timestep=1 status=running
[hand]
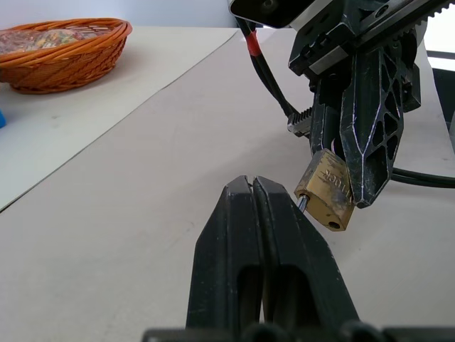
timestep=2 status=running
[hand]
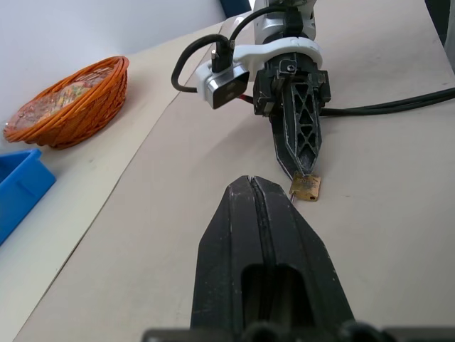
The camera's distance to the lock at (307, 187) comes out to 22 centimeters.
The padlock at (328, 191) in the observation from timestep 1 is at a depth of 10 centimeters.
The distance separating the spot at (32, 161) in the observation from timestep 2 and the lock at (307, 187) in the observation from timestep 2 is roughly 40 centimeters.
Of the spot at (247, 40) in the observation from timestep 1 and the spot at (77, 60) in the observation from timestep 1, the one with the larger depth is the spot at (77, 60) in the observation from timestep 1.
